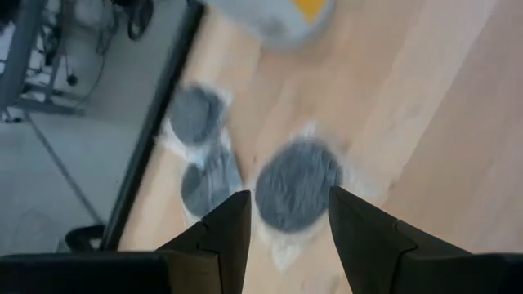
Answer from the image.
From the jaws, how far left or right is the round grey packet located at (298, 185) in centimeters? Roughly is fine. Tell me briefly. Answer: Estimate: 2 cm to the right.
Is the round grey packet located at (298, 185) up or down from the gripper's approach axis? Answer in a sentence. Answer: Move the gripper down.
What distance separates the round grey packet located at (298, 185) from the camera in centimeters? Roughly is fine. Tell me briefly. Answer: Approximately 26 cm.
